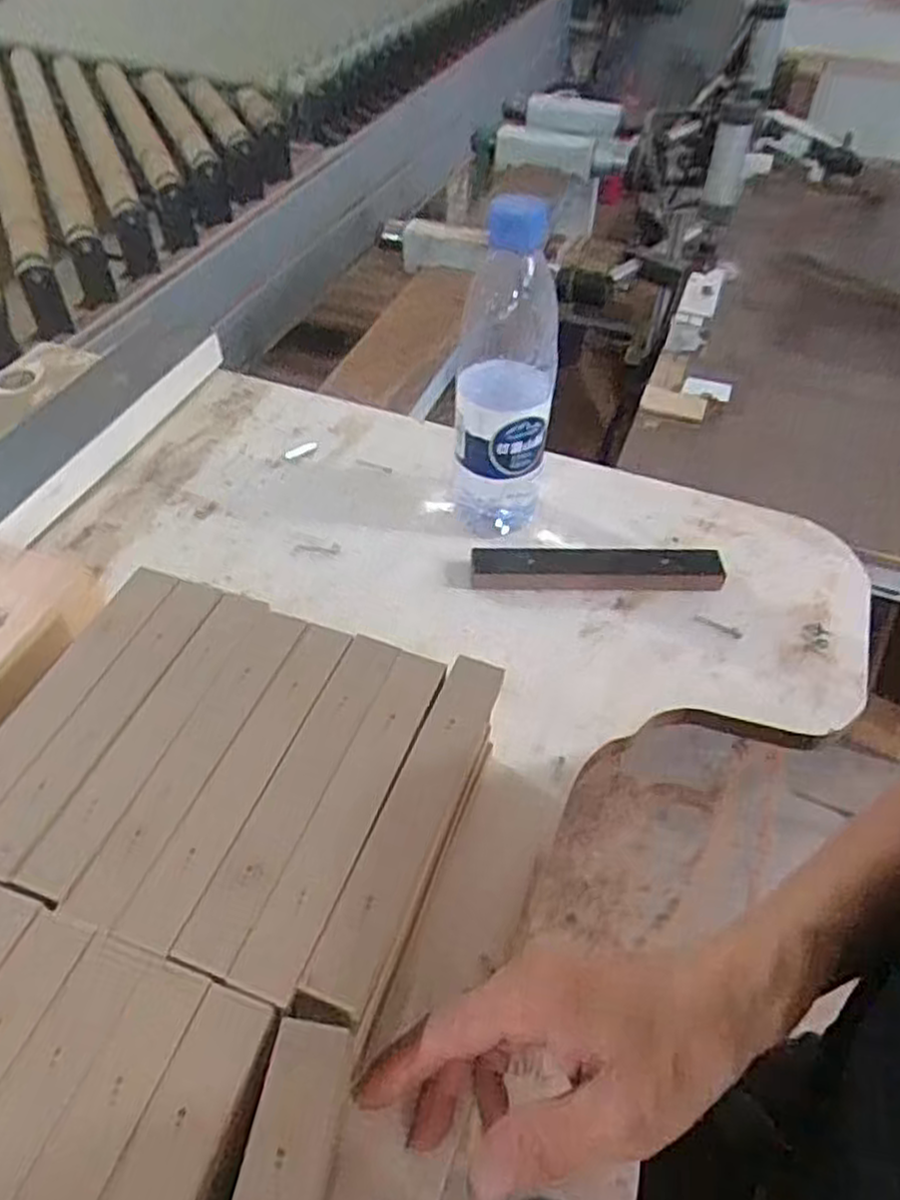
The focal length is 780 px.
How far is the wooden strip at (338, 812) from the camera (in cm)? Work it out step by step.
Endpoints: (416, 655), (255, 995)
Physical span ≈ 17.1 cm
Span in the image = √((416 − 255)² + (995 − 655)²) = 376 px
Distance = focal length × physical span / span in the image = 780 × 17.1 / 376 = 35.5 cm
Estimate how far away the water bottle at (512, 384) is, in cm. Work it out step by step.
Endpoints: (514, 195), (499, 533)
Physical span ≈ 22.6 cm
Span in the image = √((514 − 499)² + (533 − 195)²) = 338 px
Distance = focal length × physical span / span in the image = 780 × 22.6 / 338 = 52.2 cm
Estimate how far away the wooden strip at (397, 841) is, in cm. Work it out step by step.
Endpoints: (492, 664), (322, 1020)
Physical span ≈ 17.9 cm
Span in the image = √((492 − 322)² + (1020 − 664)²) = 395 px
Distance = focal length × physical span / span in the image = 780 × 17.9 / 395 = 35.3 cm
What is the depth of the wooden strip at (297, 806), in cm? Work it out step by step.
Endpoints: (375, 643), (195, 968)
Physical span ≈ 17.1 cm
Span in the image = √((375 − 195)² + (968 − 643)²) = 372 px
Distance = focal length × physical span / span in the image = 780 × 17.1 / 372 = 35.9 cm
